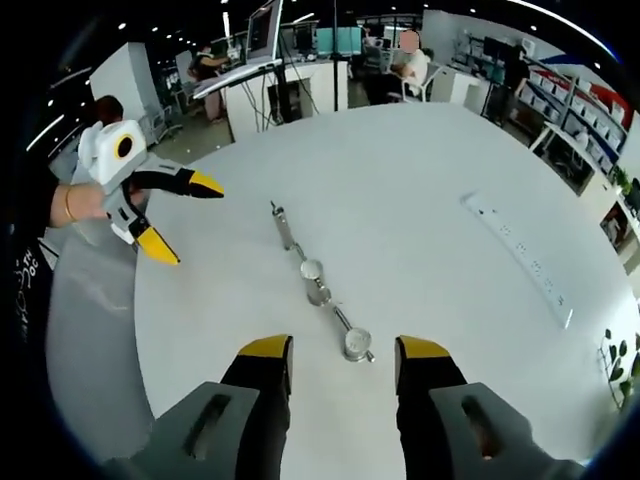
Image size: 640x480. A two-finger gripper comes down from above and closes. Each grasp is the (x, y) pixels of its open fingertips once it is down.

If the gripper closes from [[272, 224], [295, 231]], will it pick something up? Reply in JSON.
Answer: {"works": true}

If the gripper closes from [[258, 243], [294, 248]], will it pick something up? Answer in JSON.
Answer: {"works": false, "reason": "misses"}

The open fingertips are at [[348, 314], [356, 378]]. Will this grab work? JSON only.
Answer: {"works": true}

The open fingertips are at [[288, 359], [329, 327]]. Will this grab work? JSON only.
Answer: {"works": false, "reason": "misses"}

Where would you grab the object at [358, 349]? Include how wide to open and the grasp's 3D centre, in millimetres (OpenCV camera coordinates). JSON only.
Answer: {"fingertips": [[335, 335], [376, 355]], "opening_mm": 44, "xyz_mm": [22, 95, 185]}

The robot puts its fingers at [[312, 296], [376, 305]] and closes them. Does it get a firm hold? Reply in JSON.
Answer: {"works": false, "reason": "finger_hits_object"}

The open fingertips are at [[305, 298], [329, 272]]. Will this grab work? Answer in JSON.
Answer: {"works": true}

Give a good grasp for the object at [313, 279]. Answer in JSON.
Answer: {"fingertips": [[295, 289], [336, 278]]}

